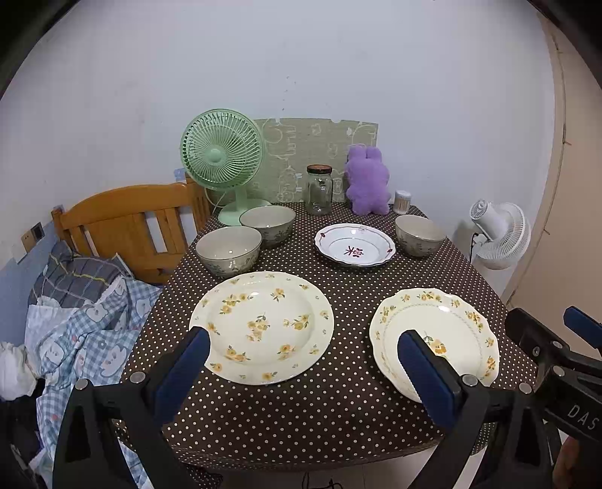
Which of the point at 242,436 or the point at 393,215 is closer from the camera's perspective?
the point at 242,436

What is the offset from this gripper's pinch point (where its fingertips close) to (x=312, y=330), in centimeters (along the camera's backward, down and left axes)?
(-16.9, 5.8, -1.3)

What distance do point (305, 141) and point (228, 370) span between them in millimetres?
657

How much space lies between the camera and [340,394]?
0.250 m

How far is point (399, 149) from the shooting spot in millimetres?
669

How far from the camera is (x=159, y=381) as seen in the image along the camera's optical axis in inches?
2.46

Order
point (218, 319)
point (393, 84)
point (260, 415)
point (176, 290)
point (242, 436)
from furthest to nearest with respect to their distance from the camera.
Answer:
point (393, 84) → point (176, 290) → point (218, 319) → point (260, 415) → point (242, 436)

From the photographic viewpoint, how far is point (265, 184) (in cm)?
73.0

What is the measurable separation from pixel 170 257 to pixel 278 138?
0.622m

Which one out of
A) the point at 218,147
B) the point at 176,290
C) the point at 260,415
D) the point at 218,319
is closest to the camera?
the point at 260,415

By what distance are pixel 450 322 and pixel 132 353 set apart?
520mm

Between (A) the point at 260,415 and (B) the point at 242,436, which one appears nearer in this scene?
(B) the point at 242,436

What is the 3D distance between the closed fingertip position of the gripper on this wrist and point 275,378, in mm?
149

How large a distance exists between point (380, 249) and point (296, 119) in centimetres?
46.6

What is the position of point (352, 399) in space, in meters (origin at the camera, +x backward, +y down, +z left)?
(-0.243, 0.169, -0.060)

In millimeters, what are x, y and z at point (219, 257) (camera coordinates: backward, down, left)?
(-426, -7, 162)

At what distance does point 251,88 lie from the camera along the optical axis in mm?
543

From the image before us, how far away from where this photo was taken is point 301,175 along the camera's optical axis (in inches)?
28.22

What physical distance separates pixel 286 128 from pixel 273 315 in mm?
563

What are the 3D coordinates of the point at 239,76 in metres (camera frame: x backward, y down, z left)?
(-0.513, -0.558, 0.194)

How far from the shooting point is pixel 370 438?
198 mm

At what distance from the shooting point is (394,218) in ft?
2.184

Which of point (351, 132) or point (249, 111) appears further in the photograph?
point (351, 132)

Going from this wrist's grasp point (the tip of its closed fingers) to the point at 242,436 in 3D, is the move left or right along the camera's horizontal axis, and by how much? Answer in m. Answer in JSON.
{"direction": "left", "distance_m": 0.069}

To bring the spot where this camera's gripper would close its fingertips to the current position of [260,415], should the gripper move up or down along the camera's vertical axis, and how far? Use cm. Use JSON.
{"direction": "down", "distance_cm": 14.6}

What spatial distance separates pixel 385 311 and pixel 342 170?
54.0 cm

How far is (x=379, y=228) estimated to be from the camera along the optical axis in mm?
609
